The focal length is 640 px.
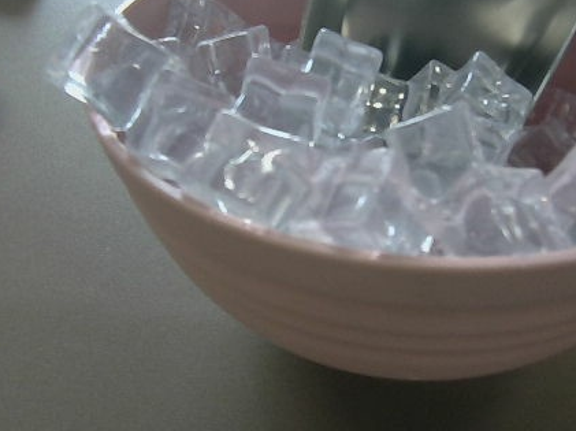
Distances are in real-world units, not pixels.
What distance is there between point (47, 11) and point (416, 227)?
0.353m

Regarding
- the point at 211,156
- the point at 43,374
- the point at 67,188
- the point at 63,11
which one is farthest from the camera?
the point at 63,11

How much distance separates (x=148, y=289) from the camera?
265 mm

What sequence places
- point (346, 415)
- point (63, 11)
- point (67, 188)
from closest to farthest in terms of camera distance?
1. point (346, 415)
2. point (67, 188)
3. point (63, 11)

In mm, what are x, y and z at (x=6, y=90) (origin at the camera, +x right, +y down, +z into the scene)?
(-157, -70, 367)

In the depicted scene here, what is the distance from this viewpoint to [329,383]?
0.752ft

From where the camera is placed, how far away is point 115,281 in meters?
0.269

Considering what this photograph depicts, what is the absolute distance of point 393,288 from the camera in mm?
129

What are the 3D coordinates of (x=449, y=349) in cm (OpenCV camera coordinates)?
(3.7, 3.1, 14.6)

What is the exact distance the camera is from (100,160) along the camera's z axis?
32.1 centimetres

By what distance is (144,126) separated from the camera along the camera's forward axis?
0.586 ft

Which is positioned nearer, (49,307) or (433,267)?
(433,267)

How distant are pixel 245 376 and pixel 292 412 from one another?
2.2cm

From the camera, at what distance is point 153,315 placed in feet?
0.841

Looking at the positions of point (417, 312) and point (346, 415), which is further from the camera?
point (346, 415)

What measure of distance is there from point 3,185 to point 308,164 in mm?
200

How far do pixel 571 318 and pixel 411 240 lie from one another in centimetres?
4.1

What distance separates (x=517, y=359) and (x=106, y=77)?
0.134 meters

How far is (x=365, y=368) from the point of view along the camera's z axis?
0.535 feet

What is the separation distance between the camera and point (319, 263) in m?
0.129

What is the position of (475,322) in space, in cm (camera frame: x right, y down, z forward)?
(4.0, 2.3, 13.6)

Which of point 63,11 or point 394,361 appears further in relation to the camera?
point 63,11

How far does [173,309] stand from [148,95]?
0.101 metres
